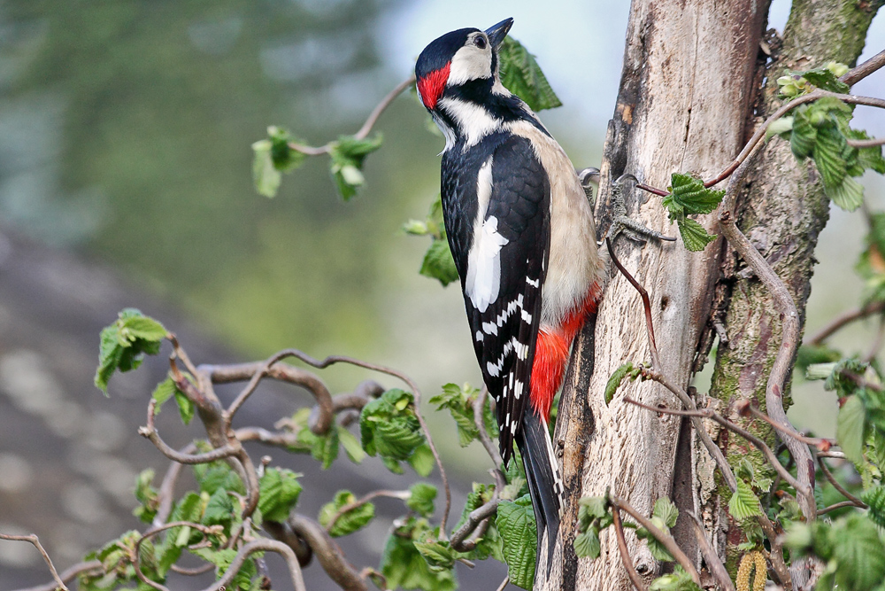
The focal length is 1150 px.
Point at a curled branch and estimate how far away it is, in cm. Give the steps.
Location: (365, 125)
Endpoints: (303, 153), (414, 82)
Apparent size = sqrt((414 - 303)^2 + (153 - 82)^2) = 132 px
Physical size: about 5.8 cm
Distance = focal length * physical size / apparent size = 1150 * 5.8 / 132 = 50.5 cm
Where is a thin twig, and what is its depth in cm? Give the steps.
Location: (670, 384)
Endpoints: (606, 241), (732, 491)
Apparent size = sqrt((732 - 606)^2 + (491 - 241)^2) = 280 px
Physical size: about 9.2 cm
Distance = focal length * physical size / apparent size = 1150 * 9.2 / 280 = 37.8 cm
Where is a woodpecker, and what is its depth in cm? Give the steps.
Location: (512, 249)
Endpoints: (473, 32), (548, 568)
Apparent size = sqrt((548 - 473)^2 + (568 - 32)^2) = 541 px
Physical size: about 23.9 cm
Distance = focal length * physical size / apparent size = 1150 * 23.9 / 541 = 50.8 cm
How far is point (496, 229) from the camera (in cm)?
50.6
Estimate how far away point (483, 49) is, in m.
0.55
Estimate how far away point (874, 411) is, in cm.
33.5
